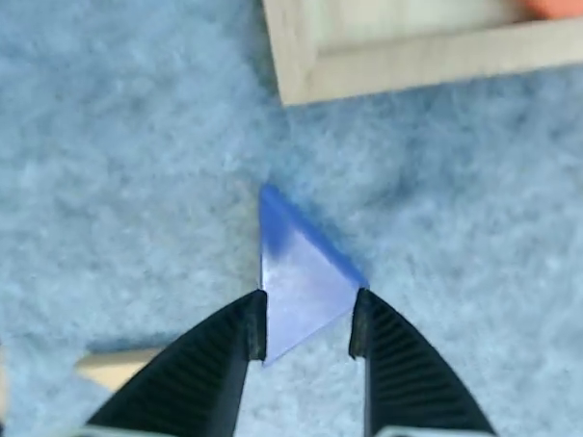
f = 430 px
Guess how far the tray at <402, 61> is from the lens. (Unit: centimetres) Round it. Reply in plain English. The z-distance from the camera to the tray at <402, 61> is 10 cm.
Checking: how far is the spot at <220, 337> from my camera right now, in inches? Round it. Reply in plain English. The spot at <220, 337> appears at a camera distance of 4 in.
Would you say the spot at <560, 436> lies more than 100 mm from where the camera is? yes
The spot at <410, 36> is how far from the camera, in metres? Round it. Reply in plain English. The range from the camera to the spot at <410, 36> is 0.11 m.
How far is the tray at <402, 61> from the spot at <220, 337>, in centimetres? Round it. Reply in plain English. Straight-line distance, the tray at <402, 61> to the spot at <220, 337>: 8 cm.
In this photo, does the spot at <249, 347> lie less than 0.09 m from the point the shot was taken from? no
